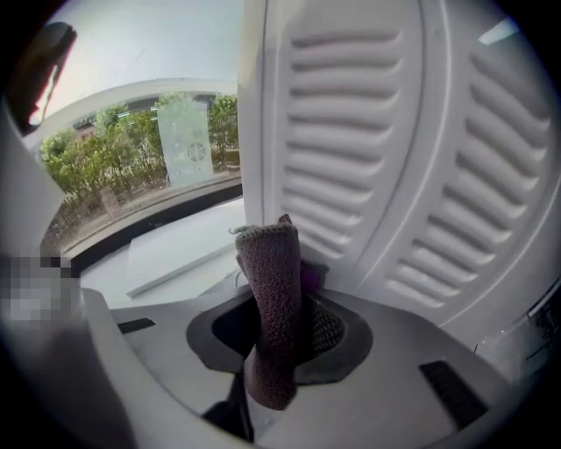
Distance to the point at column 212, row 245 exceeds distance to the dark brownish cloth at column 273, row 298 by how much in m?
0.217 meters

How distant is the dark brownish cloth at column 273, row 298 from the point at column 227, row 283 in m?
0.199 meters

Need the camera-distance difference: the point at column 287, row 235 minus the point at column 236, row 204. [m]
-0.374 meters

